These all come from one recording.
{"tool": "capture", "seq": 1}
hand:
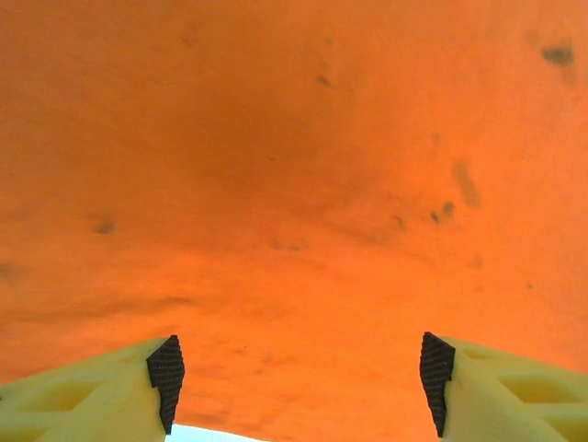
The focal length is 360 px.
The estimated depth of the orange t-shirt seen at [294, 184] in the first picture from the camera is 0.175 m.
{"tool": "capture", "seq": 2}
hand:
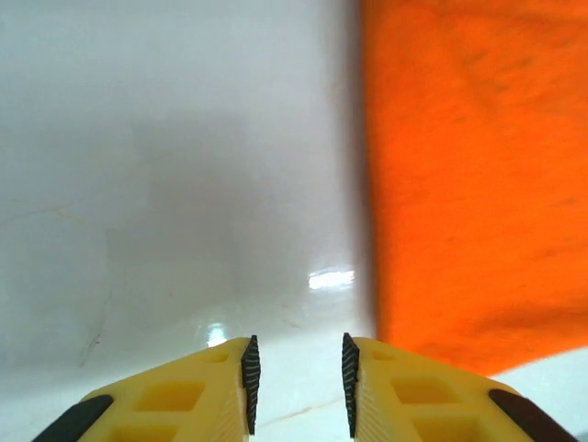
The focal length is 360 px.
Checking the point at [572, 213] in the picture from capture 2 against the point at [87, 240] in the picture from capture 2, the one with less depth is the point at [87, 240] in the picture from capture 2.
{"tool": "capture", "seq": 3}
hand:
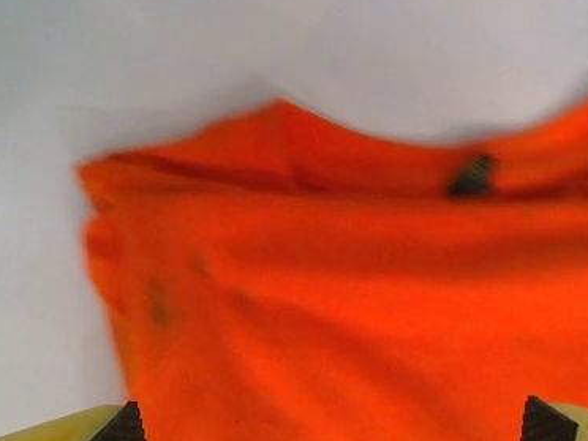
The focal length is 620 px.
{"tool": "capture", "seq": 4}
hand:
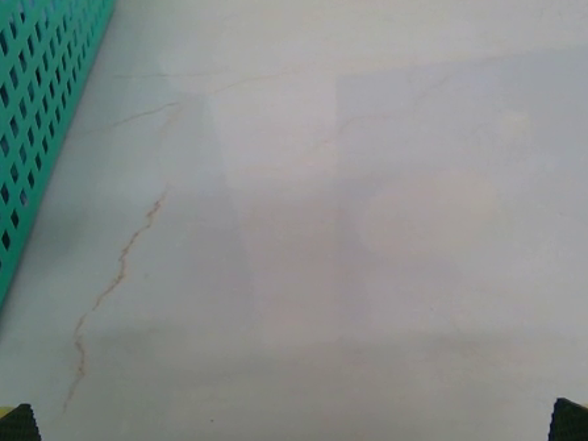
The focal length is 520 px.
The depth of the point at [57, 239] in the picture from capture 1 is 0.153 m.
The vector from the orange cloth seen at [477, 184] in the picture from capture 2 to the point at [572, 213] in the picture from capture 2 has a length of 0.047 m.
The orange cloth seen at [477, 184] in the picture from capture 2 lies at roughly 0.126 m from the camera.
